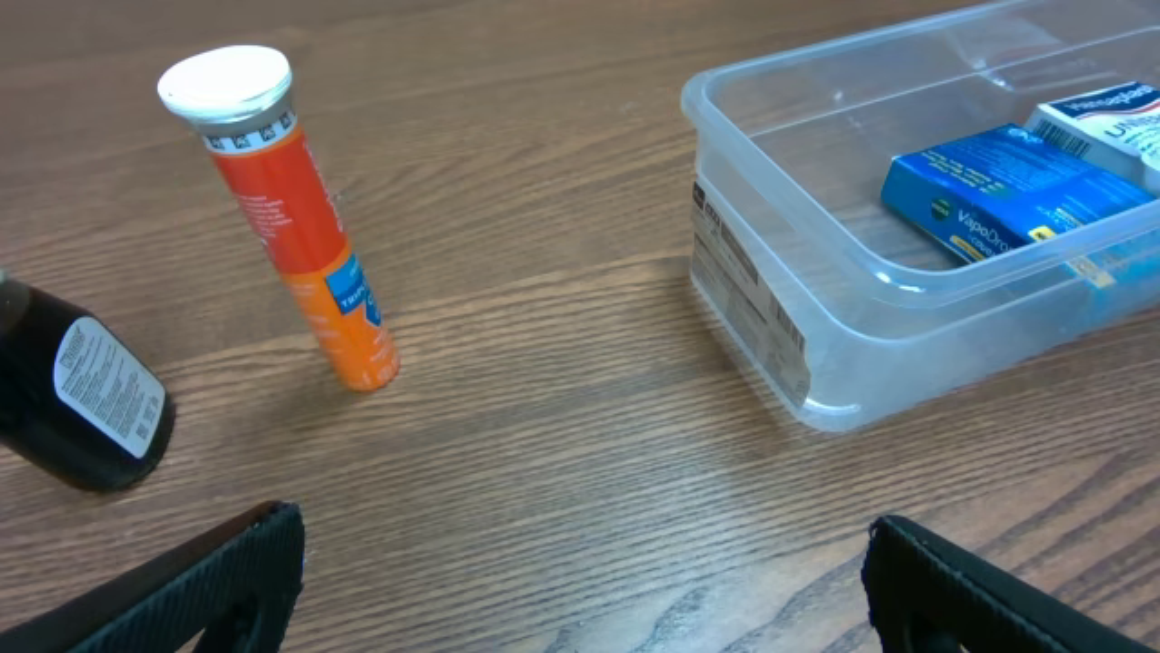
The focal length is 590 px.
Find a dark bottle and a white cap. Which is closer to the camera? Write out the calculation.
Dark bottle: at (86, 407), depth ≈ 20.3 cm
White cap: at (220, 87), depth ≈ 15.7 cm
Comparison: 15.7 < 20.3
Answer: white cap
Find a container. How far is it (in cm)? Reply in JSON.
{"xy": [867, 325], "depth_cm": 19.1}
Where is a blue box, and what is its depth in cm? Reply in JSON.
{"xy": [992, 191], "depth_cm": 27.9}
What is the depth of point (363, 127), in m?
0.400
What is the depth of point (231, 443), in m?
0.244
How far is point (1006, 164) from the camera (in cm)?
29.4
